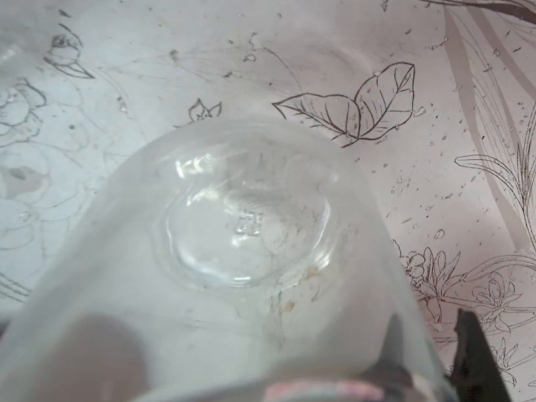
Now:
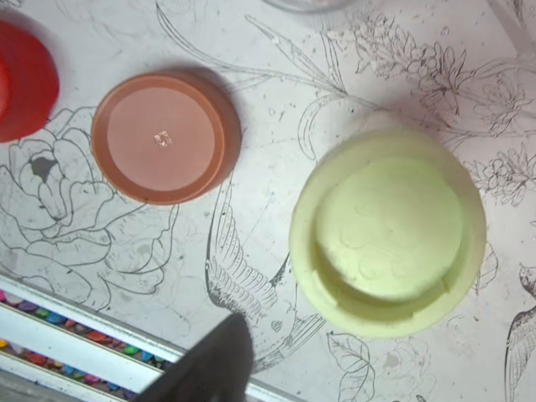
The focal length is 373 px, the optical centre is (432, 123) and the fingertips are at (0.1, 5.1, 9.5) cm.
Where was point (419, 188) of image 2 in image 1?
out of view
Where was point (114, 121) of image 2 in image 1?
out of view
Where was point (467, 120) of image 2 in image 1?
[449, 327]
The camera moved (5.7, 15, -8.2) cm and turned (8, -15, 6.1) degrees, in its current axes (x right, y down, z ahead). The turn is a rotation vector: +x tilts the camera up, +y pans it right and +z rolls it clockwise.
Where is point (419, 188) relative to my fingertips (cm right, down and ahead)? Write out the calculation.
Match in image 1: out of view, so can't triangulate
Depth ≈ 15.9 cm
Right of the camera ≈ -0.6 cm
Down from the camera ≈ 2.6 cm
From the fingertips = (right, down, depth) − fingertips = (-0.6, 2.6, 15.9) − (0.1, 5.1, 9.5) = (-0.7, -2.5, 6.4) cm
Would the fingertips close on that exact spot? no
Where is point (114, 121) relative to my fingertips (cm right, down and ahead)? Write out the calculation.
Match in image 1: out of view, so can't triangulate
Depth ≈ 23.5 cm
Right of the camera = (x − centre x) × depth / focal length = (114 − 432) × 23.5 / 373 = -20.0 cm
Down from the camera = (y − centre y) × depth / focal length = (121 − 123) × 23.5 / 373 = -0.1 cm
From the fingertips = (right, down, depth) − fingertips = (-20.0, -0.1, 23.5) − (0.1, 5.1, 9.5) = (-20.1, -5.2, 14.0) cm
Would the fingertips close on that exact spot? no
